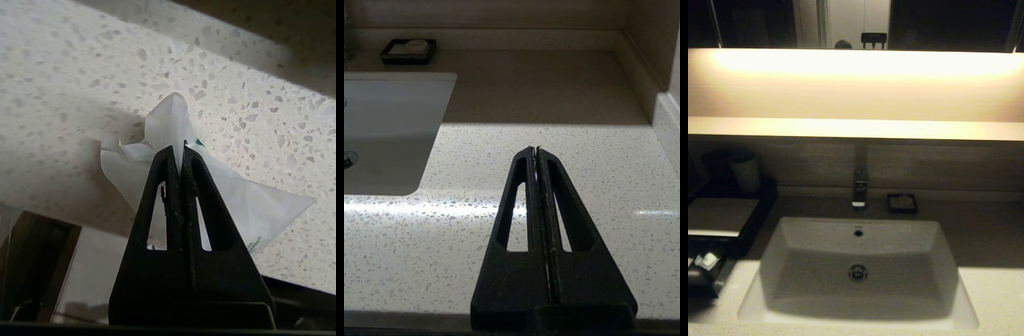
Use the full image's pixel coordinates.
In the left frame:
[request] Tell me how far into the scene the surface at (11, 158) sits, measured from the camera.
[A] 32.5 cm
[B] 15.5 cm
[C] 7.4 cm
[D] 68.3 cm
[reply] [B]
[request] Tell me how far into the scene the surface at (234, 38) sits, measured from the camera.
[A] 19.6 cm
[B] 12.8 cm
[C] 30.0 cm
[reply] [B]
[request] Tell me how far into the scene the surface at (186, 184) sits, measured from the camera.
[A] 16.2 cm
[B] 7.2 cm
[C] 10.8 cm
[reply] [C]
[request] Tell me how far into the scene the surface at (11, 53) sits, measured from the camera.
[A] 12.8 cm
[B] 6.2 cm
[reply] [A]
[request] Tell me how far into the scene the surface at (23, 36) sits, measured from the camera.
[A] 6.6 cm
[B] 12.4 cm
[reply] [B]
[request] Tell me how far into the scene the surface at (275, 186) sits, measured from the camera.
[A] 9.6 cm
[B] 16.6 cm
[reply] [B]
